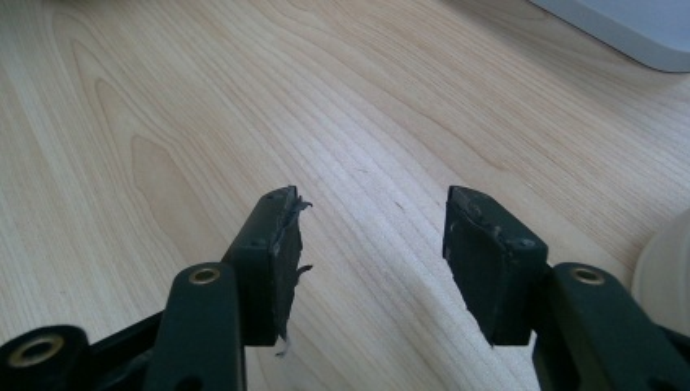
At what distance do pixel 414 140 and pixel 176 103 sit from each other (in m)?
0.137

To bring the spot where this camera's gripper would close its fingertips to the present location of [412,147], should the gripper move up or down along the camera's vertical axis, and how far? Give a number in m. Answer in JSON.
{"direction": "up", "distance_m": 0.030}

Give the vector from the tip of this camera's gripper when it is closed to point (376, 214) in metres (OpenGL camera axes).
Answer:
(0.006, -0.002, -0.048)

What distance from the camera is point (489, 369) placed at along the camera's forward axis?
130 mm

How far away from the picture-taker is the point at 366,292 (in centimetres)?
14.7

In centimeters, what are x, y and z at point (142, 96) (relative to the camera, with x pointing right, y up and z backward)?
(-12.0, 5.8, -20.9)

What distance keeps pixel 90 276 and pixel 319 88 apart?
14.6 cm

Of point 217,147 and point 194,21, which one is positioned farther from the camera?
point 194,21

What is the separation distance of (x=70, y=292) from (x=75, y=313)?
11mm

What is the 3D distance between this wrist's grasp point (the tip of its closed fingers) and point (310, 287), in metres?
0.055

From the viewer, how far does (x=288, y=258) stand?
0.273 ft

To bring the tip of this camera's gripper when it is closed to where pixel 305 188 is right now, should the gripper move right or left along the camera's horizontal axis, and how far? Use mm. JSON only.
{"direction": "left", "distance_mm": 28}

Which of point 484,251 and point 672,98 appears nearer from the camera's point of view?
point 484,251

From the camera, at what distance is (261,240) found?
7.4 cm

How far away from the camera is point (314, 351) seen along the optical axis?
139 millimetres

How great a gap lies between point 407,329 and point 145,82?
0.671ft

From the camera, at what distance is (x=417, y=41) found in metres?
0.203

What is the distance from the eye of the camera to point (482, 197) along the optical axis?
9.1cm

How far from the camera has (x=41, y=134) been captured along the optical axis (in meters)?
0.206

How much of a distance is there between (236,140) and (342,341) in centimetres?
11.4

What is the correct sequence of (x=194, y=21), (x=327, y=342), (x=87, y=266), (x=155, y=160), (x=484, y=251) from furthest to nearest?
(x=194, y=21), (x=155, y=160), (x=87, y=266), (x=327, y=342), (x=484, y=251)

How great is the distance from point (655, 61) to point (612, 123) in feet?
0.135

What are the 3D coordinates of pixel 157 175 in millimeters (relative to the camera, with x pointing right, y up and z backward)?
(-98, 10, -184)

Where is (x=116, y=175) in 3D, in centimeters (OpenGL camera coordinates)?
(-12.1, 1.1, -18.7)

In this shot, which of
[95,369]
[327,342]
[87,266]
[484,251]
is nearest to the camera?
[95,369]

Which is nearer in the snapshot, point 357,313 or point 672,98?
point 357,313

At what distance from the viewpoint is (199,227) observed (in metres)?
0.168
